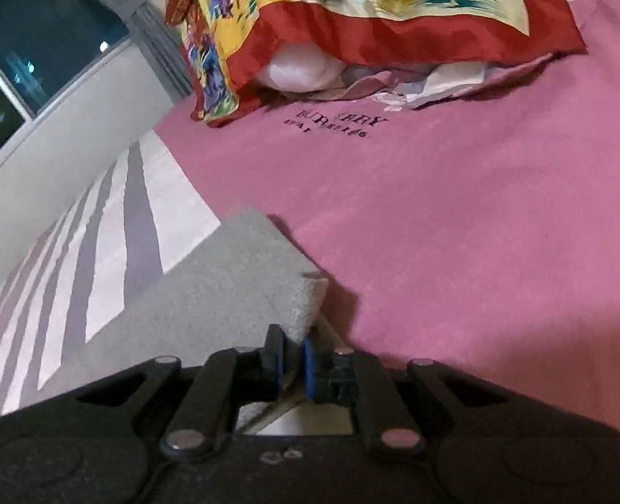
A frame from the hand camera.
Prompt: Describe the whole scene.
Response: A black gripper reaches over a bed and meets the edge of a grey cloth. The bedding is pink with a section of white and greyish-purple stripes, and a colourful red-edged fabric item lies at the far side. A pale wall, a grey curtain and a dark window are in the upper left.

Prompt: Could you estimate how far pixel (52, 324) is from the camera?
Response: That's 36 cm.

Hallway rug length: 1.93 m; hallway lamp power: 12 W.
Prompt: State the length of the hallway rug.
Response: The hallway rug is 1.93 m long.

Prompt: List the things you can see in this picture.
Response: A black gripper, a grey cloth, a pink bed sheet with a striped section, a colourful red-edged fabric item, a curtain and a window.

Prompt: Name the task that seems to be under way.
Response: Folding or moving a grey cloth.

